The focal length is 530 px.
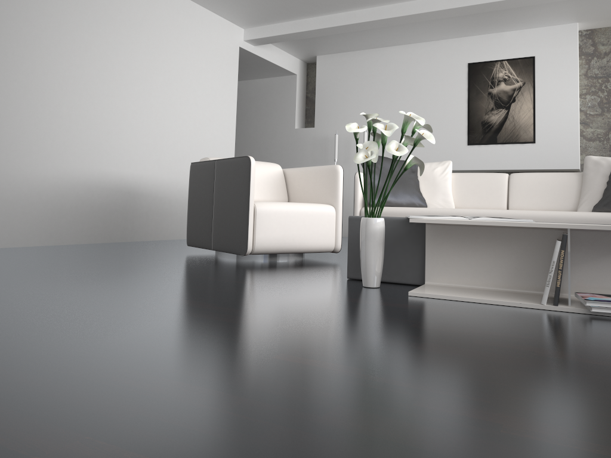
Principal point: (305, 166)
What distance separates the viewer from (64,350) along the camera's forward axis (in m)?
1.19

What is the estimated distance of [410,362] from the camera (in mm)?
1186

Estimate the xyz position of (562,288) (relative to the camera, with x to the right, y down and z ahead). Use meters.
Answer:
(1.05, 0.50, 2.15)

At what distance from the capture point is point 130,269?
9.00 feet

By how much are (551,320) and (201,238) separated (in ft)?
8.00

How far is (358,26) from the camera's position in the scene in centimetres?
575

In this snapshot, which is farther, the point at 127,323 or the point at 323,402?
the point at 127,323

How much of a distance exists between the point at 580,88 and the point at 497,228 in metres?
4.52

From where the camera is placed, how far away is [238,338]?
4.46 feet

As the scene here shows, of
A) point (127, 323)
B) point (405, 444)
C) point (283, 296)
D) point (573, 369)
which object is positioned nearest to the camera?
point (405, 444)

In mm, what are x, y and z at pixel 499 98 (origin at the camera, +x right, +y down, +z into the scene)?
(2264, -787, 6143)

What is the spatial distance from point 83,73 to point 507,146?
4.53 m

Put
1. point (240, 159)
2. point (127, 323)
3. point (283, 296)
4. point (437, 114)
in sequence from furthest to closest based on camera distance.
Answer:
point (437, 114)
point (240, 159)
point (283, 296)
point (127, 323)

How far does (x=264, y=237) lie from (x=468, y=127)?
387cm

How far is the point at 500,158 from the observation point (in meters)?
6.08

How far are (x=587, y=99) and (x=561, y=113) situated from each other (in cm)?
43

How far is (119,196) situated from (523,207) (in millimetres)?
3427

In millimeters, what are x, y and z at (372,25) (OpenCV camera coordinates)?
(731, -1526, 5720)

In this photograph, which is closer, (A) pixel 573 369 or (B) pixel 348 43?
(A) pixel 573 369

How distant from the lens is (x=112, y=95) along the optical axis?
4.61 metres

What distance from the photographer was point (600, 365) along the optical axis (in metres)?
1.22

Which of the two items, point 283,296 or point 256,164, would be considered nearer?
point 283,296

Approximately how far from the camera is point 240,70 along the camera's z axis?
7.39 m
